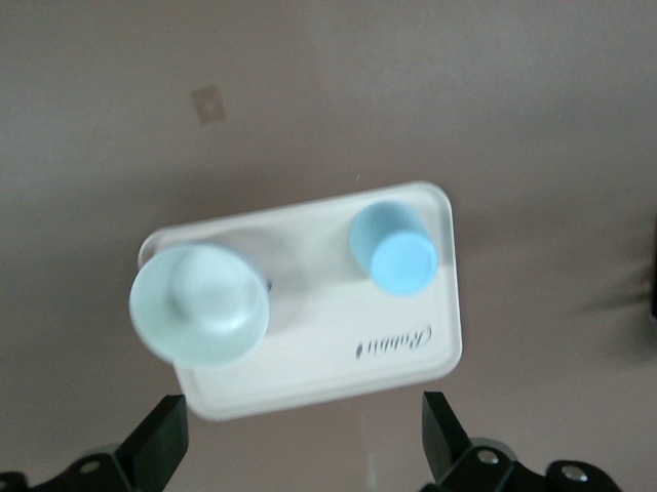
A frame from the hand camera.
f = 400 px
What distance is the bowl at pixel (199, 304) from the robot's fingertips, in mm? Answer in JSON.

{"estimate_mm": 260}

